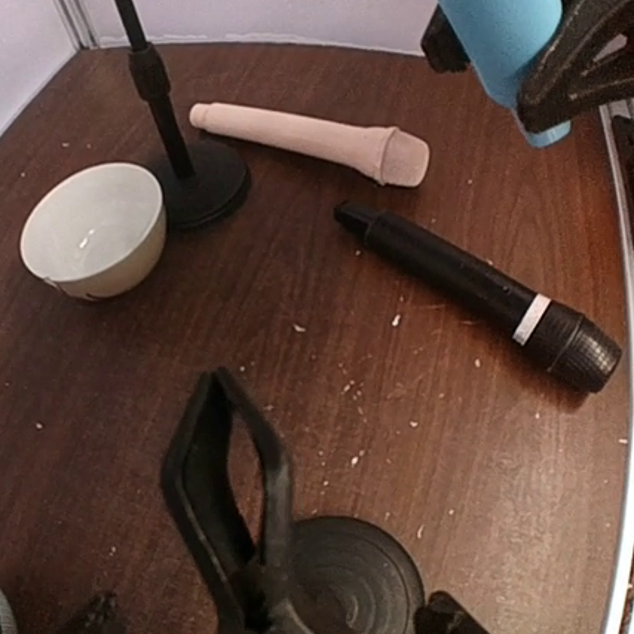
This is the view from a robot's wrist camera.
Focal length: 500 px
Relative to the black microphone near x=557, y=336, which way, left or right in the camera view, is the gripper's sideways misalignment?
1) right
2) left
2
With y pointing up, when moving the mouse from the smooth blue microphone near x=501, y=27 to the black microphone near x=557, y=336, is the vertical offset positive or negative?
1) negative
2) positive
1
